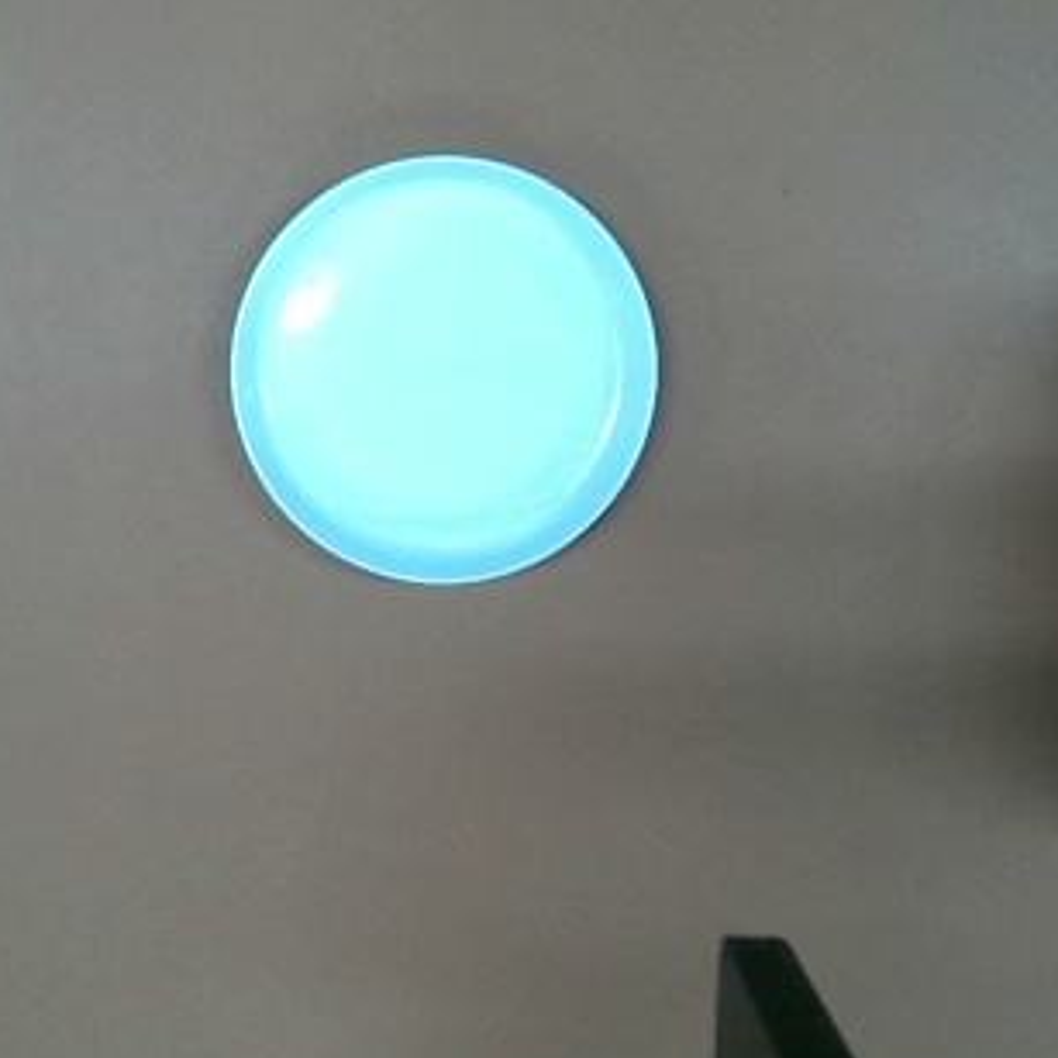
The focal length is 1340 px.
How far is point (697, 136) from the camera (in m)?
0.586
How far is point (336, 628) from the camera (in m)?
0.612
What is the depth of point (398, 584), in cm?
61.0
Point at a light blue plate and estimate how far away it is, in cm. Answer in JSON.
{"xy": [446, 339], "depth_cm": 59.2}
